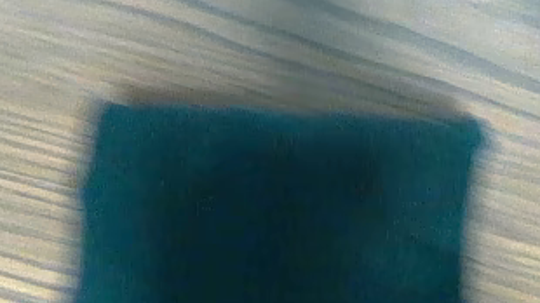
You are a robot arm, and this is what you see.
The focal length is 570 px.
Looking through the camera, pixel (347,152) is about 24.3cm away.
From the viewpoint of this photo, pixel (375,96) is 25.2cm away.
A string stretched from pixel (201,6) to pixel (195,121) would measure 5.6cm.
